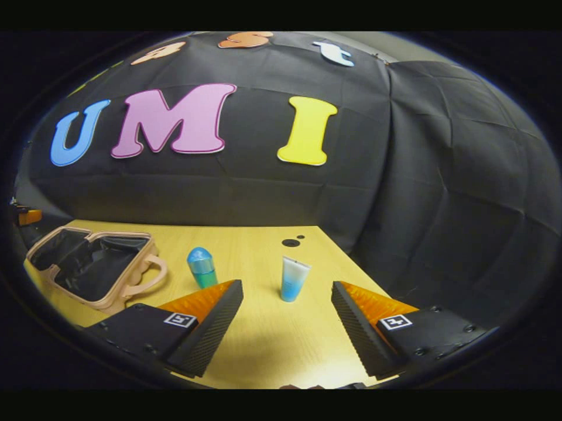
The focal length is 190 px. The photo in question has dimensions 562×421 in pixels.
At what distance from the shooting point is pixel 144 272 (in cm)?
31.7

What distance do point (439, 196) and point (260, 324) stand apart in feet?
2.353

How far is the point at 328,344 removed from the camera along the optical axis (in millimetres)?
212

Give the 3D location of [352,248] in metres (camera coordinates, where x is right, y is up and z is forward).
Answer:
(0.338, -0.201, 0.812)

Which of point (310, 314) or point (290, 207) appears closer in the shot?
point (310, 314)

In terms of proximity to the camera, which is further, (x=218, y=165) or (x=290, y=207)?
(x=290, y=207)

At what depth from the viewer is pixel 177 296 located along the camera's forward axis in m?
0.279

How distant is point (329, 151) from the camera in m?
0.579

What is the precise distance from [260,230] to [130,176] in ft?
1.610

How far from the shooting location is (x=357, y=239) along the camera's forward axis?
796 millimetres

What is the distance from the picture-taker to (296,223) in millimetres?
675

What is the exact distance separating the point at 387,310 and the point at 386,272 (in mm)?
732

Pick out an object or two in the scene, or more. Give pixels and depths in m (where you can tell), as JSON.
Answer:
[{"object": "light wooden table", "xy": [260, 345], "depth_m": 0.206}, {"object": "white-and-blue tube", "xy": [294, 278], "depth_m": 0.288}, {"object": "suitcase", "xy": [124, 292]}, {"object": "blue-green bottle", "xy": [201, 267], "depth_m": 0.246}]

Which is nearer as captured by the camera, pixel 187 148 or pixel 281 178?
pixel 187 148

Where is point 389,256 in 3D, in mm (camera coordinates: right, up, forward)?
(453, -218, 656)

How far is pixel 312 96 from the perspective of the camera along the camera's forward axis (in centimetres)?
48.6

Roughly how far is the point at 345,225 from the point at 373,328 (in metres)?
0.700

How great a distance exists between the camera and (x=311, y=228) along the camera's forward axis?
68.4 centimetres
